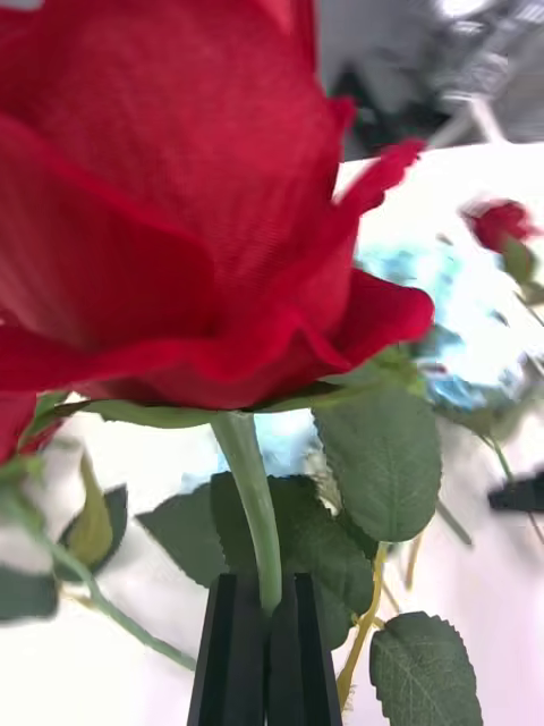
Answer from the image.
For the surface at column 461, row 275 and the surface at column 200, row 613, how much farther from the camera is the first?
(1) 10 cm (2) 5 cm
1
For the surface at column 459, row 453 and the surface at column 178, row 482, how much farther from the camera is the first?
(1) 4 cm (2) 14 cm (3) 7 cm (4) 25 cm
2
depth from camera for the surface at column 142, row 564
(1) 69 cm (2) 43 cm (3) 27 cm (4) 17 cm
3
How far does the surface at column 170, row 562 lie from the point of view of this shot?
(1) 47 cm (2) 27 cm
2
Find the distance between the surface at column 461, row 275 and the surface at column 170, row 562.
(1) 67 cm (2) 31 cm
2
